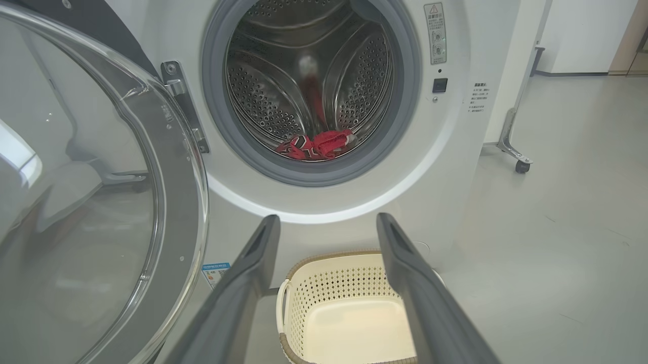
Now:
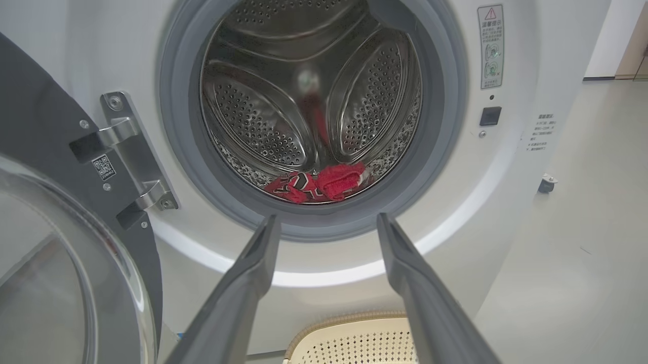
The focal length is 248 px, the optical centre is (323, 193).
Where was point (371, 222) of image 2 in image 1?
[355, 172]
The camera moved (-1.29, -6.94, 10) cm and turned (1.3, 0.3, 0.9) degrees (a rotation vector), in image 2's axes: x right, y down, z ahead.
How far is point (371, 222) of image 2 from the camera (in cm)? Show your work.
Match in image 1: (355, 172)
Lens distortion: small
Without the rotation = (355, 172) rotated by (-1.3, -0.3, -0.9) degrees = (353, 177)
Shift in y = 177 − 222 = -45 px
Pixels from centre = 177 − 193 = -16 px
Depth = (focal length × move down − pixels from centre × move ahead) ÷ shift = (248 × (-6.94) − (-16) × 10) ÷ (-45) = (-1721.12 − (-160)) ÷ (-45) = -1561.12 ÷ (-45) = 34.7 cm
